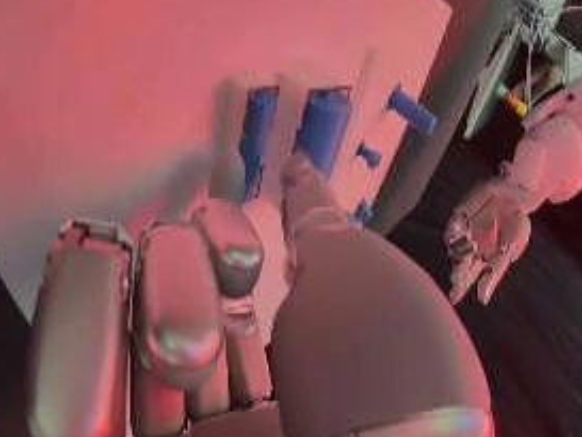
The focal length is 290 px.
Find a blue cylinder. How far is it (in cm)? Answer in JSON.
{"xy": [327, 114], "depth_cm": 13.9}
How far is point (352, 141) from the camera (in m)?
0.23
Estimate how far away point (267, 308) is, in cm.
30.0
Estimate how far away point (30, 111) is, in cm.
6.9
